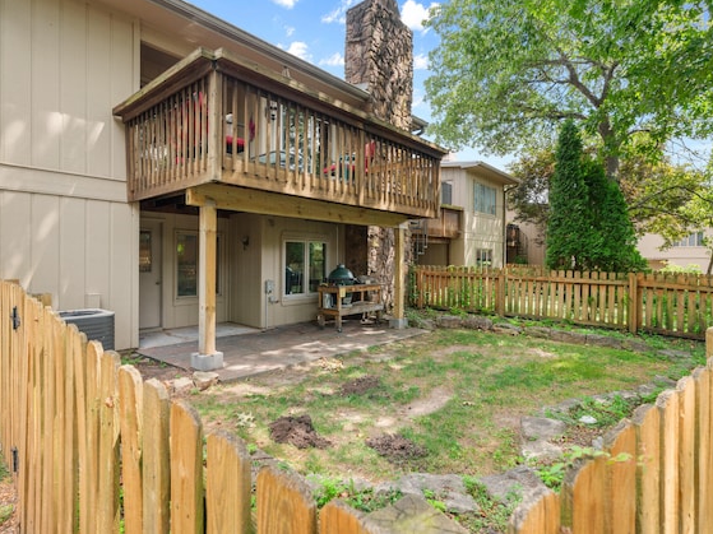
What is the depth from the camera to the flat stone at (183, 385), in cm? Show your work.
Opposite edges: (170, 387), (193, 381)
Physical size parallel to the image plane ≈ 28.5 cm
Size in the image = √((193 - 170)² + (387 - 381)²) = 24 px
Focal length ≈ 380 px
Depth = focal length × physical size / size in the image = 380 × 28.5 / 24 = 451.2 cm
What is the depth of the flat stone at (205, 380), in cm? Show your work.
Opposite edges: (191, 379), (219, 379)
Physical size parallel to the image plane ≈ 34.2 cm
Size in the image = 219 - 191 = 28 px
Depth = focal length × physical size / size in the image = 380 × 34.2 / 28 = 464.1 cm
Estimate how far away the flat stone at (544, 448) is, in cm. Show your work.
Opposite edges: (520, 448), (563, 451)
Physical size parallel to the image plane ≈ 34.2 cm
Size in the image = √((563 - 520)² + (451 - 448)²) = 43 px
Depth = focal length × physical size / size in the image = 380 × 34.2 / 43 = 302.2 cm
